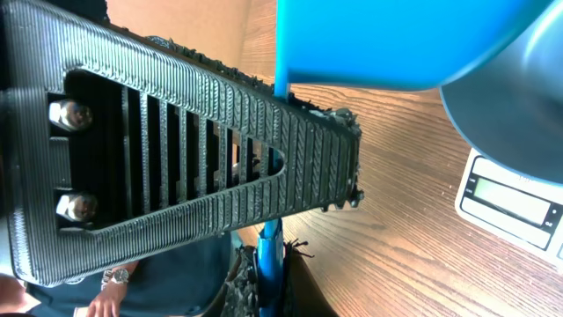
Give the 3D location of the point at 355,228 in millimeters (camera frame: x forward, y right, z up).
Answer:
(403, 108, -100)

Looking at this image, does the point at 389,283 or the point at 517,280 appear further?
the point at 389,283

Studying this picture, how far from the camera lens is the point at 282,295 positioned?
74 millimetres

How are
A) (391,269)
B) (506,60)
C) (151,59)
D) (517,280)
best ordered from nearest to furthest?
(151,59), (506,60), (517,280), (391,269)

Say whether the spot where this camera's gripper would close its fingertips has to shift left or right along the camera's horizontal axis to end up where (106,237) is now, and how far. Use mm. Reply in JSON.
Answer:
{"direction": "left", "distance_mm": 39}

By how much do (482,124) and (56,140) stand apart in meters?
0.23

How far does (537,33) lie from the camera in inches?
7.99

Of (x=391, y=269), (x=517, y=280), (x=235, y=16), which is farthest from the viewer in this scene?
(x=235, y=16)

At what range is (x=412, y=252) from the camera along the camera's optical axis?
0.33 metres

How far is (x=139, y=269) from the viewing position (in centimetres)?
92.5

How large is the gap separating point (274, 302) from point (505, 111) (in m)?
0.22

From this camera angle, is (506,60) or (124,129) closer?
(124,129)

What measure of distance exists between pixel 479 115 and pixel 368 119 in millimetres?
201

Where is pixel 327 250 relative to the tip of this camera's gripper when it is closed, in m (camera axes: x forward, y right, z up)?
(0.358, 0.077, -0.113)

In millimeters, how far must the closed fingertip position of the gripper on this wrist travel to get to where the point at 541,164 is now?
171

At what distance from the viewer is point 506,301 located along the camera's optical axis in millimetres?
246

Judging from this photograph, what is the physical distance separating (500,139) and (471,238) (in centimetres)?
13.0

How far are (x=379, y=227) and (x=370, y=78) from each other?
13.64 inches

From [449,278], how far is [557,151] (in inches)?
6.57

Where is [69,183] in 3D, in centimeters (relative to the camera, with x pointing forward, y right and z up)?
(6.3, -4.7, -0.6)

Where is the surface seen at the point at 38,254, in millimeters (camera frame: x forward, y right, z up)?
(64, -54, -22)

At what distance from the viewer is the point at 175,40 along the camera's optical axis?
29.98 inches

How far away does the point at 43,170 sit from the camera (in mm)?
61

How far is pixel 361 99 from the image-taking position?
0.41 metres

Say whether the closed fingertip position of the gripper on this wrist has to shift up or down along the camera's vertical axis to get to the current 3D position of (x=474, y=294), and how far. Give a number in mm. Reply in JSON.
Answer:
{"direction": "down", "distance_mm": 94}

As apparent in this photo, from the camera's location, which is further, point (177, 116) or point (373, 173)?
point (373, 173)

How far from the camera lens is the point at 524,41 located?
8.17 inches
